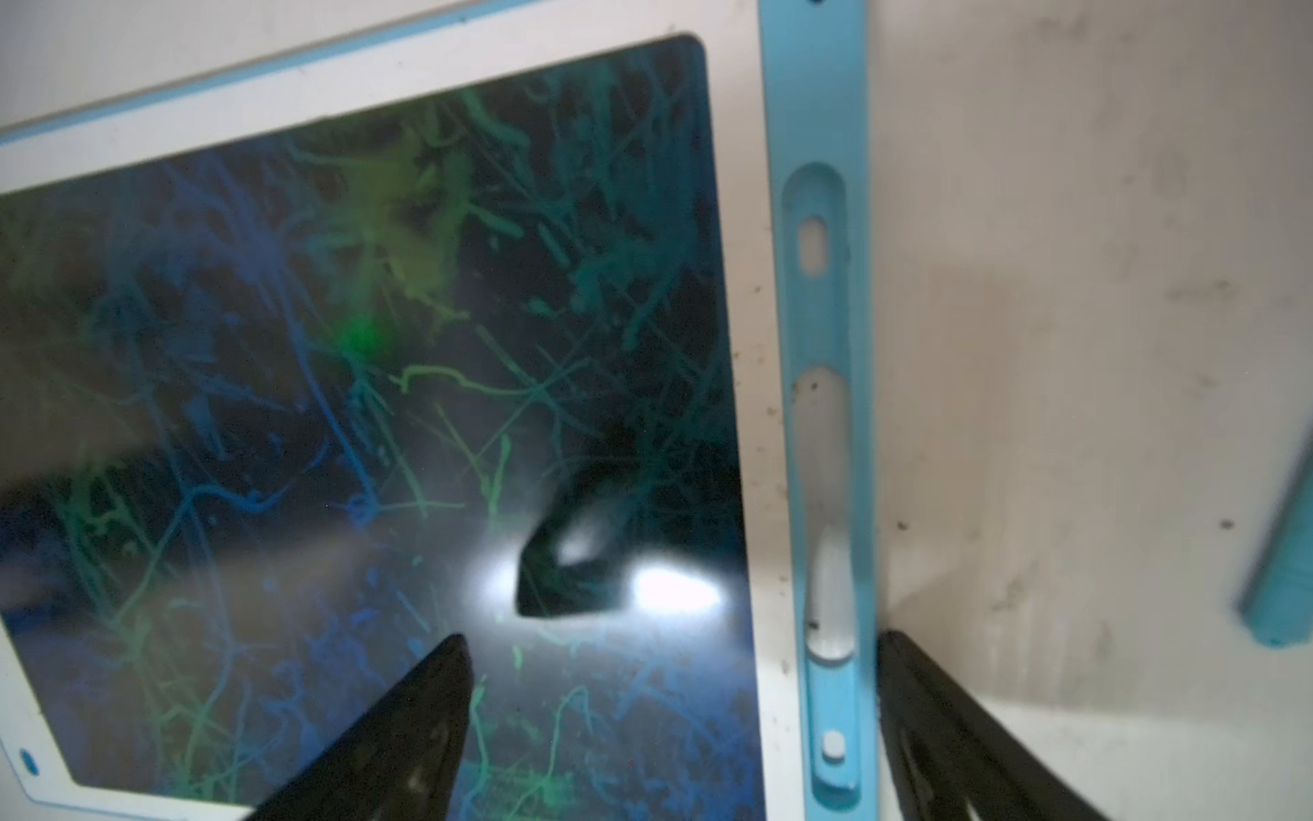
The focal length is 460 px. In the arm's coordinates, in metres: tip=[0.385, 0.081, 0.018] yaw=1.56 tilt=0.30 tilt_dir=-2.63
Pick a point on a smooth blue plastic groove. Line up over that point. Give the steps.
Smooth blue plastic groove: pixel (814, 35)
Where the gripper would land: (664, 655)
Offset right in the picture ~ 0.023 m
Offset up in the picture ~ 0.108 m
Picture right, in the arm's axes = (cos(yaw), sin(yaw)) = (cos(1.56), sin(1.56)) = (0.011, 1.000)
Picture up, in the arm's axes = (-sin(yaw), cos(yaw)) = (-1.000, 0.011)
Move = offset right * picture right + offset up * picture up = 0.023 * (0.011, 1.000) + 0.108 * (-1.000, 0.011) = (-0.108, 0.024) m
New position = tip + move = (0.385, 0.081) + (-0.108, 0.024) = (0.277, 0.105) m
Length of the move = sqrt((-0.108)**2 + 0.024**2) = 0.111 m
Lined up before moving (within 0.02 m)? 0.111 >= 0.02, so no
